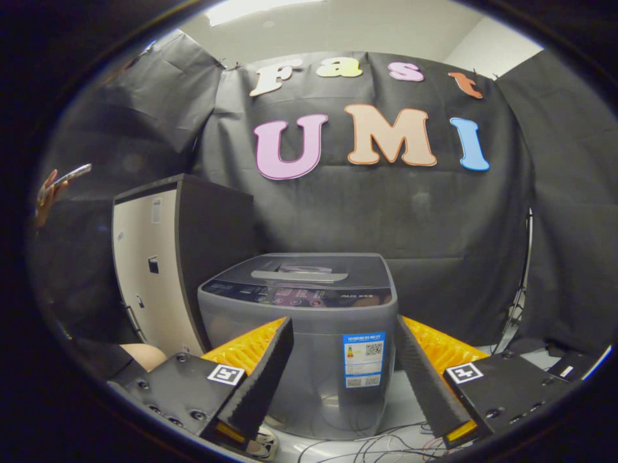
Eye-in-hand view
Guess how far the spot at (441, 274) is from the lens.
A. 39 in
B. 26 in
B
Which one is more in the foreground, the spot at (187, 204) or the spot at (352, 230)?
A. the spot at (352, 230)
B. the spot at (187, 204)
B
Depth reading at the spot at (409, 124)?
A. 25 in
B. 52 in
A
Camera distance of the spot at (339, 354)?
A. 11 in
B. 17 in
A
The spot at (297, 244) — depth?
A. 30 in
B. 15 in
A
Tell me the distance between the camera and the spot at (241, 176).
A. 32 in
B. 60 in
A
